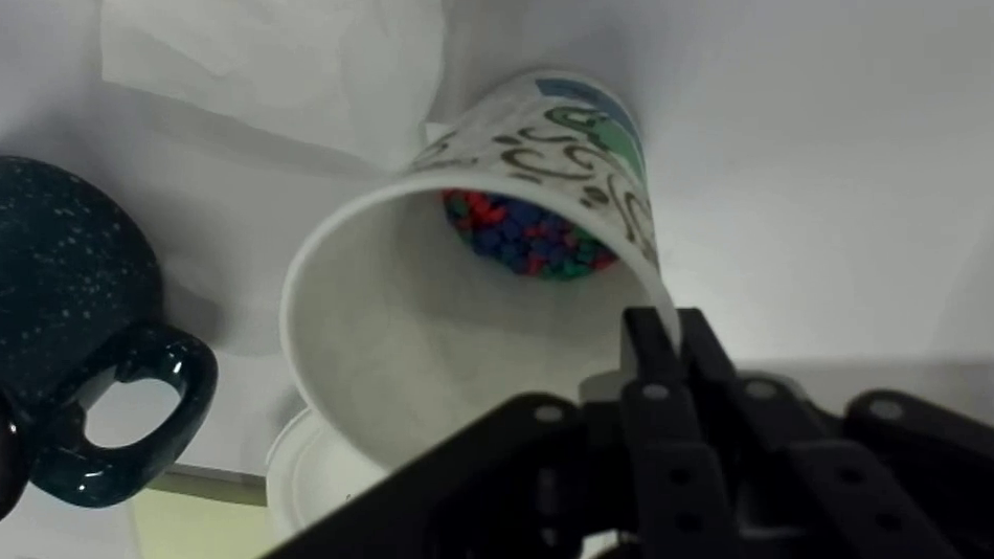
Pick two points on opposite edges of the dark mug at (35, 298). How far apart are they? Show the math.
Real span ≈ 11.4 cm
Edge pixels: (35, 160), (35, 486)
Span in pixels = 486 − 160 = 326 px
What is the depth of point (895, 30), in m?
0.22
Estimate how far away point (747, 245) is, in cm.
26.2
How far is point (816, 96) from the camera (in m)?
0.23
